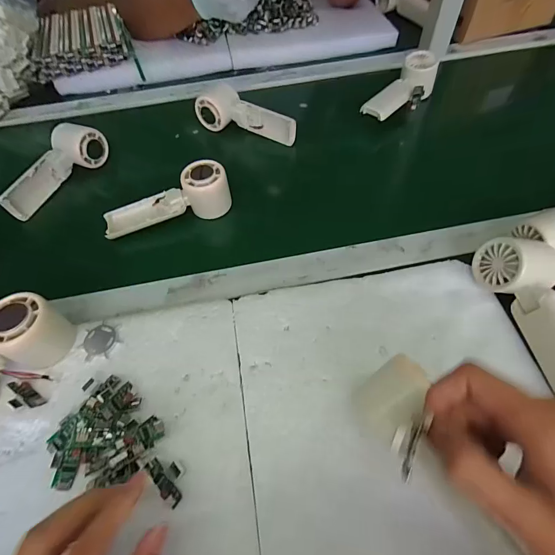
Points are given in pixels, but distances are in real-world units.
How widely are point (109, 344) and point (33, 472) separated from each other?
0.390 feet

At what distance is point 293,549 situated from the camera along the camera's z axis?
0.245m

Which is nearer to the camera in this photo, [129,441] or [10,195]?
[129,441]

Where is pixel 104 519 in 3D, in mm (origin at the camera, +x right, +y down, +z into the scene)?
(-99, 138, 189)

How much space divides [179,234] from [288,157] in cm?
22.9

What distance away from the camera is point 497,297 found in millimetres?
343

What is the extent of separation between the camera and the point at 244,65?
64.2 cm

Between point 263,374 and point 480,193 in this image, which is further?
point 480,193

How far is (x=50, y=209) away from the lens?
488 mm

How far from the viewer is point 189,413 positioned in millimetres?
293

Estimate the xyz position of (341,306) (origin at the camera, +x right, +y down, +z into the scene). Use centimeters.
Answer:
(6.7, 3.1, 34.8)

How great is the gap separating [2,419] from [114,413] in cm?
10.7

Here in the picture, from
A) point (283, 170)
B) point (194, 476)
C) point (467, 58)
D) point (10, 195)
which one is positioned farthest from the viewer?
point (467, 58)

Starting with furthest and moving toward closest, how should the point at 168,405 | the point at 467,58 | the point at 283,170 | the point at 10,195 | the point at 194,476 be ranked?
the point at 467,58, the point at 283,170, the point at 10,195, the point at 168,405, the point at 194,476

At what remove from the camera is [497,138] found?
0.675 meters

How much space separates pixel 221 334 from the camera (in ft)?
1.098

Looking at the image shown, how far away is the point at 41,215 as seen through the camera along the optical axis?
481 millimetres

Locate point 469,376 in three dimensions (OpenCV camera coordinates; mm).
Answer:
(107, 55, 185)

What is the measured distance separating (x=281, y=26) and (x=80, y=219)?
1.753 ft

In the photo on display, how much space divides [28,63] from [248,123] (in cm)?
41.8

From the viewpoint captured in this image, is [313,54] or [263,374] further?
[313,54]

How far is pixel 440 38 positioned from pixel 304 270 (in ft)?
1.776

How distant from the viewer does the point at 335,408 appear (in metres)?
0.289
